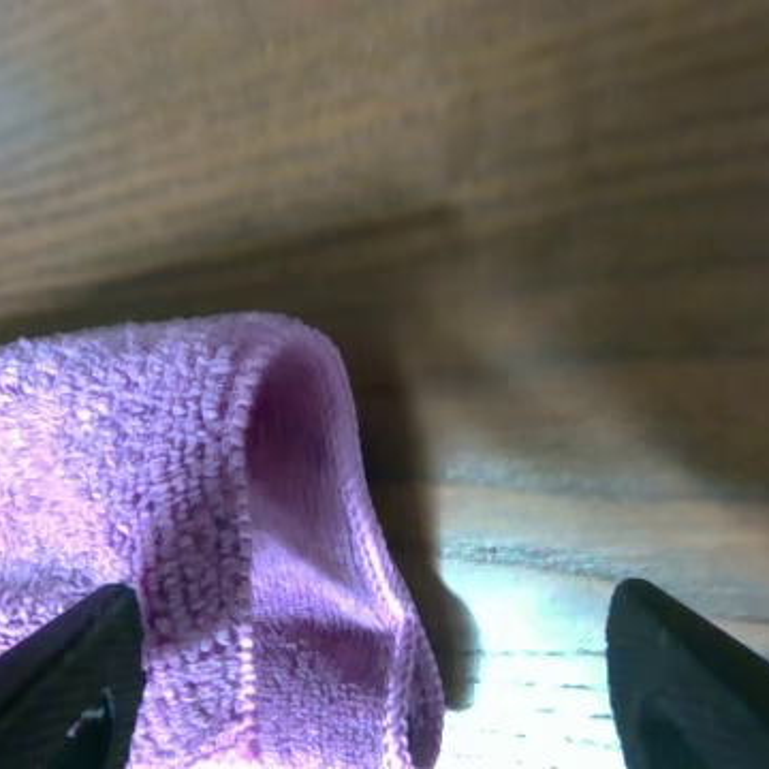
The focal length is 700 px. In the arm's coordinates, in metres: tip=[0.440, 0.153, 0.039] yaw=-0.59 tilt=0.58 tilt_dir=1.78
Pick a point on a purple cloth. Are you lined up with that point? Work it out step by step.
Purple cloth: at (127, 456)
Where the gripper would land: (468, 549)
Gap right in the picture ~ -0.057 m
Gap up in the picture ~ 0.019 m
Picture right, in the arm's axes = (cos(yaw), sin(yaw)) = (cos(-0.59), sin(-0.59)) = (0.831, -0.556)
Picture up, in the arm's axes = (-sin(yaw), cos(yaw)) = (0.556, 0.831)
Move = gap right * picture right + gap up * picture up = -0.057 * (0.831, -0.556) + 0.019 * (0.556, 0.831) = (-0.037, 0.047) m
Target = tip + move = (0.440, 0.153) + (-0.037, 0.047) = (0.403, 0.200) m
Length of the move = sqrt((-0.037)**2 + 0.047**2) = 0.060 m
Lined up (within 0.02 m)? 0.060 >= 0.02, so no
